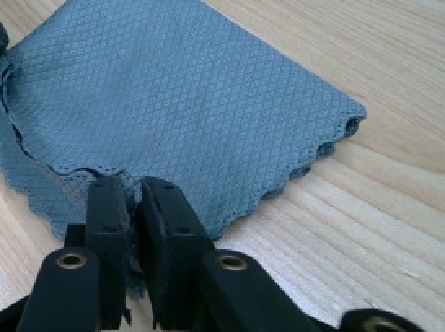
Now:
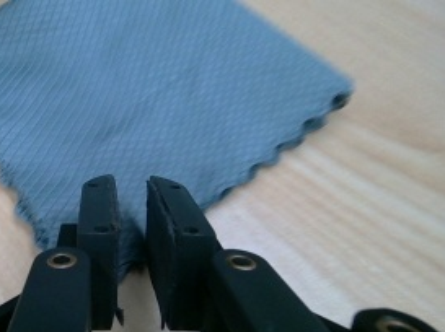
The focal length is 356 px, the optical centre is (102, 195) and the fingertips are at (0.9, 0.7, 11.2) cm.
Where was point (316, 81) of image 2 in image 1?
[328, 106]
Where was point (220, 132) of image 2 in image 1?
[230, 161]
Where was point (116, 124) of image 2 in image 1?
[126, 159]
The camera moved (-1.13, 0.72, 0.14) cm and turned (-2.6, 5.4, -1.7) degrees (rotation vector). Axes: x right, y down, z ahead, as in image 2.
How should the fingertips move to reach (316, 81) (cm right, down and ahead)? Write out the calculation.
Match in image 1: (328, 106)
Lens distortion: small
With the camera's turn undone = (328, 106) rotated by (2.6, -5.4, 1.7) degrees = (288, 100)
Shift in x = 288 - 316 = -28 px
Pixels from centre = 288 - 102 = 186 px
Depth = (focal length · move right - pixels from centre · move ahead) / shift = (356 · (-1.13) - 186 · 0.14) / (-28) = (-402.28 - 26.04) / (-28) = -428.32 / (-28) = 15.3 cm
Right of the camera = (x - centre x) · depth / focal length = (316 - 102) · 15.3 / 356 = 9.2 cm
Down from the camera = (y - centre y) · depth / focal length = (81 - 195) · 15.3 / 356 = -4.9 cm
From the fingertips = (right, down, depth) - fingertips = (9.2, -4.9, 15.3) - (0.9, 0.7, 11.2) = (8.3, -5.6, 4.1) cm
Would the fingertips close on that exact spot? no
